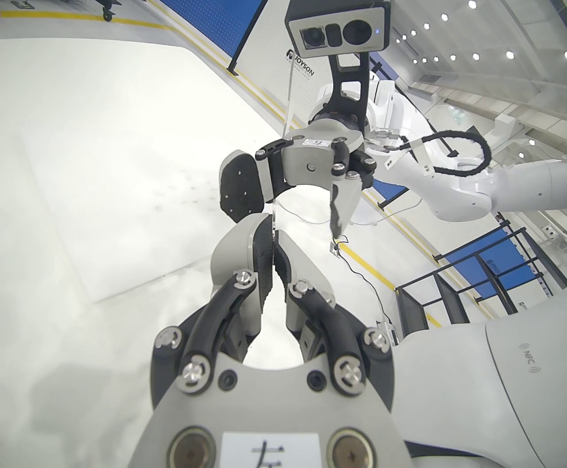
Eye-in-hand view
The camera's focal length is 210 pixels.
The difference in camera distance, the spot at pixel (x=375, y=228) minus the spot at pixel (x=133, y=156), is 245.7 cm.
Along the camera's viewing axis, the spot at pixel (x=126, y=396) is 14.9 cm out.
From the viewpoint, the spot at pixel (x=214, y=52) is farther than the spot at pixel (x=116, y=258) by approximately 233.9 cm.
The photo places the spot at pixel (x=274, y=71) at a depth of 252.1 cm.
Seen from the camera, the spot at pixel (x=471, y=438) lies at a depth of 23.9 cm.
Straight-line distance, the spot at pixel (x=133, y=156) to the spot at pixel (x=274, y=71): 295.5 cm.
The segment joining the spot at pixel (x=214, y=52) and the spot at pixel (x=116, y=258) has a length of 332.5 cm.
